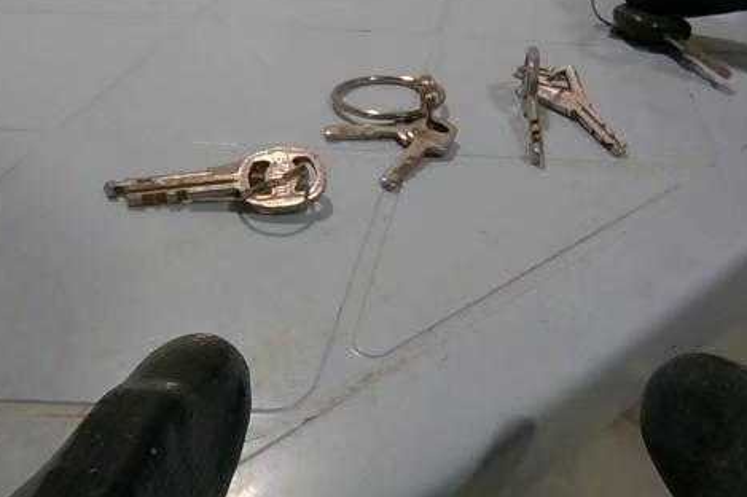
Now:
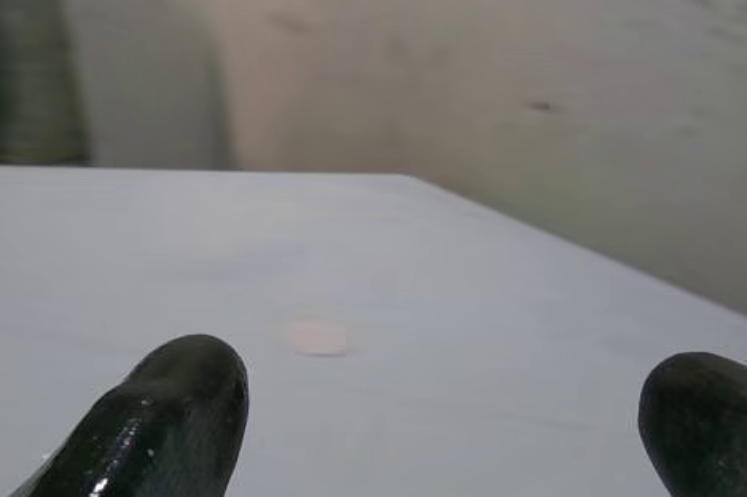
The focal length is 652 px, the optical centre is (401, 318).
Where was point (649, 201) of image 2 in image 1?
out of view
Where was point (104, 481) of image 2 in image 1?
on the gripper
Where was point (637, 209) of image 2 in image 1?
out of view
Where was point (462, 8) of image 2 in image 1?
out of view
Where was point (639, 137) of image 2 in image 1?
out of view
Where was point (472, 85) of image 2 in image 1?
out of view
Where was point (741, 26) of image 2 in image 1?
out of view
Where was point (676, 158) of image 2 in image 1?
out of view
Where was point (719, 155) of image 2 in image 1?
out of view
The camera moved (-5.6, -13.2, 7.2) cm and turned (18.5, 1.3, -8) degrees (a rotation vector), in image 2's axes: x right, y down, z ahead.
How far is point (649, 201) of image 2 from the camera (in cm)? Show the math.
Match in image 1: out of view, so can't triangulate
Depth by eye ≈ 86.0 cm
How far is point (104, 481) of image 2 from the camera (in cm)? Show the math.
Match in image 1: it moves with the camera, so can't triangulate
Depth by eye ≈ 6.2 cm
